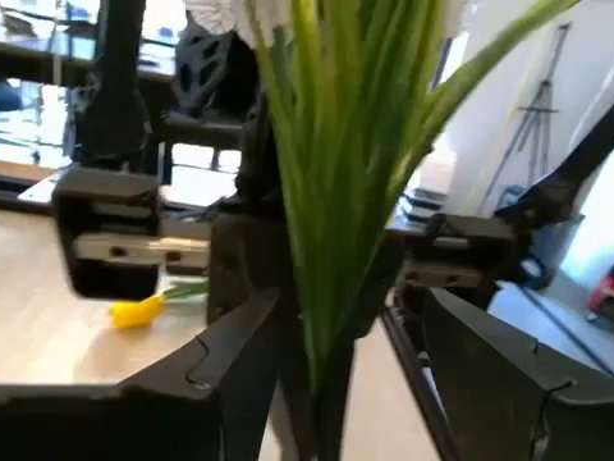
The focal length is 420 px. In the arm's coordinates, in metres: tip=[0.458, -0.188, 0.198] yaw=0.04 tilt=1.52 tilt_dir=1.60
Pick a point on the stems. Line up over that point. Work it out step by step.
Stems: at (326, 258)
Going straight down, the gripper lands at: (332, 380)
Error right in the image ≈ -0.009 m
Error up in the image ≈ 0.013 m
Image right, in the arm's axes = (cos(yaw), sin(yaw)) = (cos(0.04), sin(0.04)) = (0.999, 0.040)
Image up, in the arm's axes = (-sin(yaw), cos(yaw)) = (-0.040, 0.999)
Move = error right * image right + error up * image up = -0.009 * (0.999, 0.040) + 0.013 * (-0.040, 0.999) = (-0.010, 0.013) m
New position = tip + move = (0.458, -0.188) + (-0.010, 0.013) = (0.448, -0.175) m
Length of the move = sqrt((-0.010)^2 + 0.013^2) = 0.016 m
Lined up before the move (within 0.02 m)? 0.016 < 0.02, so yes
